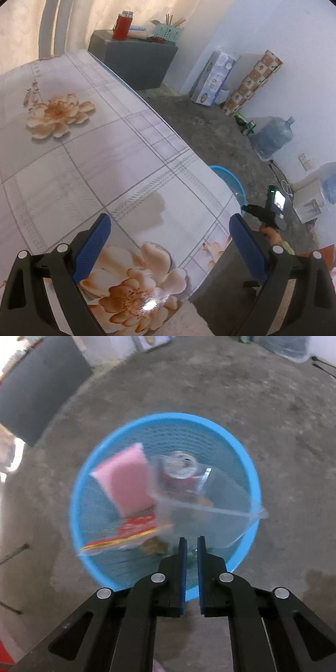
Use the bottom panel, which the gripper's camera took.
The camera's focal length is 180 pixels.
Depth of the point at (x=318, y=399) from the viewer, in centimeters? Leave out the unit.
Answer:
35.3
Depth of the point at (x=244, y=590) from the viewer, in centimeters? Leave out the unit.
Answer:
6.4
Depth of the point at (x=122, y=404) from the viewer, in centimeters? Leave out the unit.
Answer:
48.3
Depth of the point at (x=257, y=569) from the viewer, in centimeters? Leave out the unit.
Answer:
30.3
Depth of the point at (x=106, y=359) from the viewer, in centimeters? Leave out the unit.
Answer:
65.1
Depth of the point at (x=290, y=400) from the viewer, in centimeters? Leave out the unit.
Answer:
37.3
